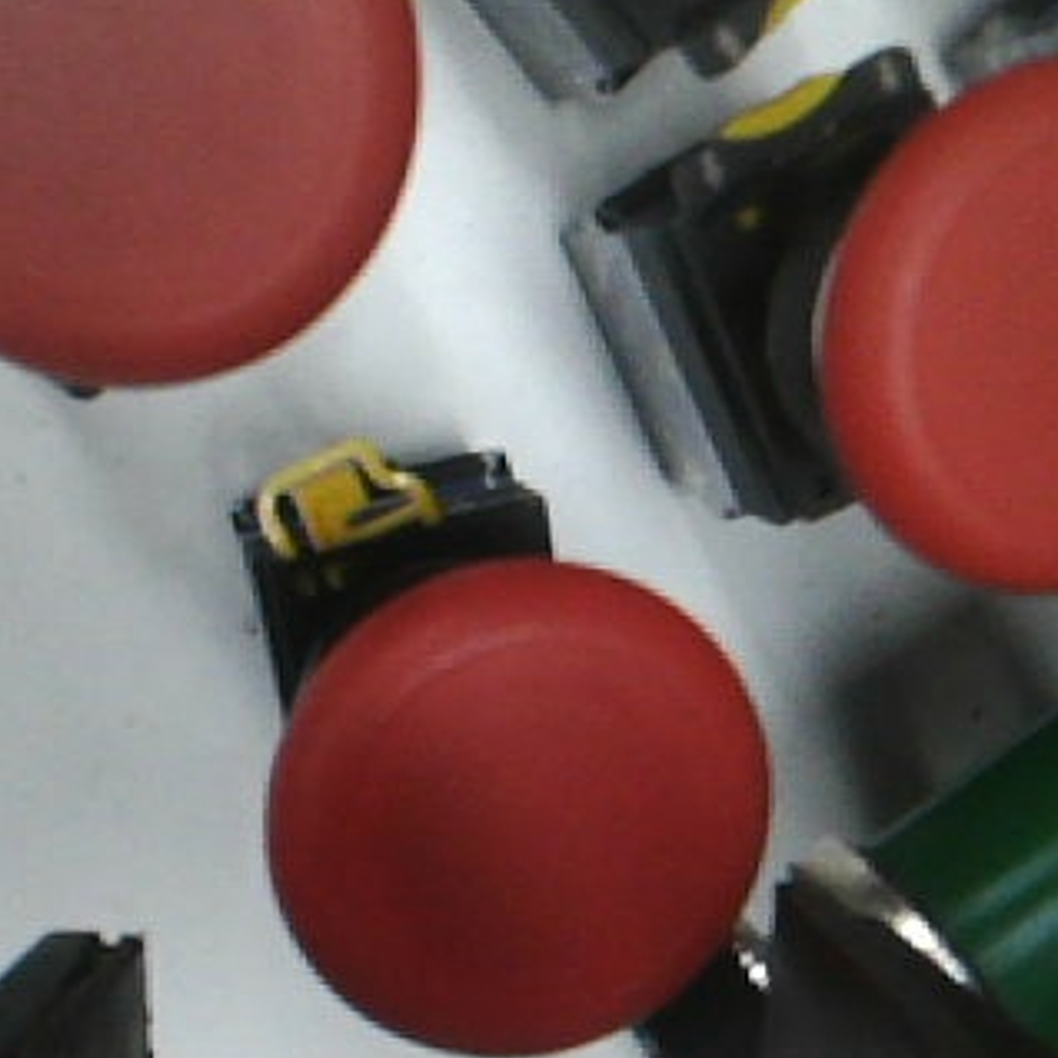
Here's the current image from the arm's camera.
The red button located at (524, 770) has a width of 3.7 cm.
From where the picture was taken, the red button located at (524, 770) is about 11.8 cm away.
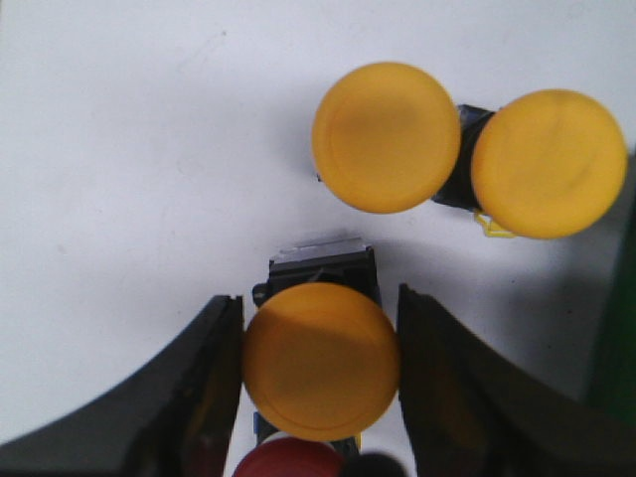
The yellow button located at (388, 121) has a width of 3.7 cm.
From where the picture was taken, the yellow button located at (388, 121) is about 12.2 cm away.
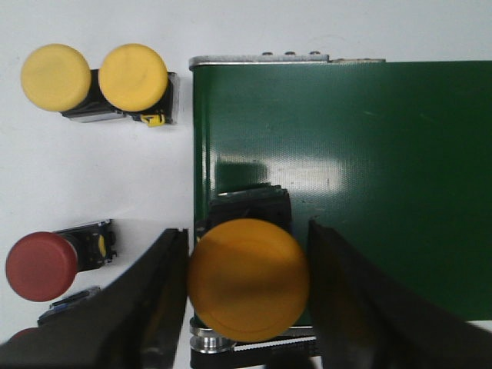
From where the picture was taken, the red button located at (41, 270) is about 20.7 cm away.
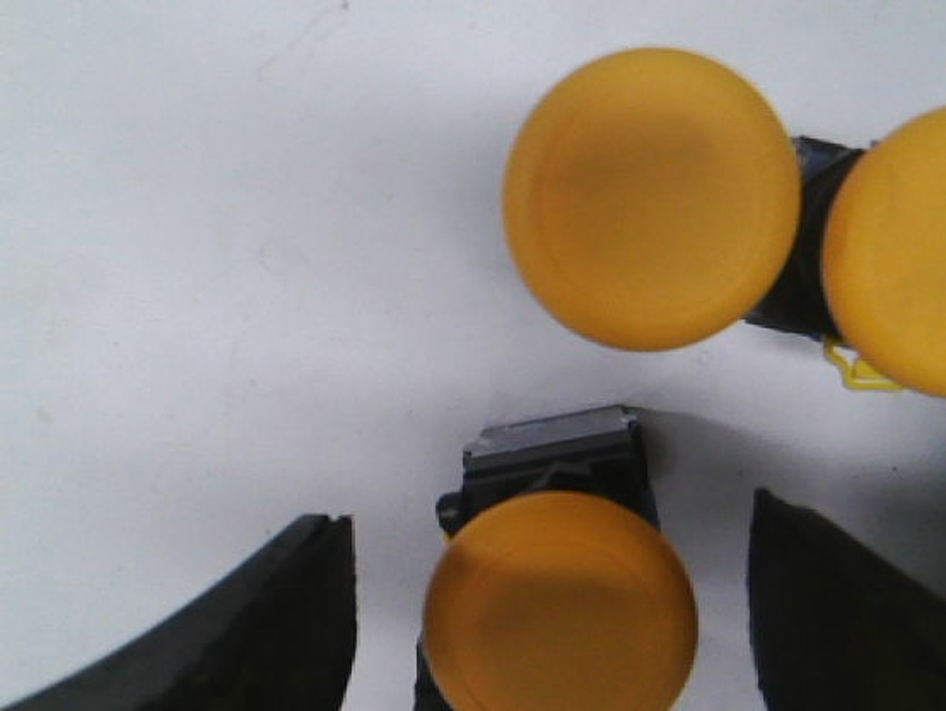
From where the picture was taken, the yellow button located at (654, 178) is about 10.5 cm away.
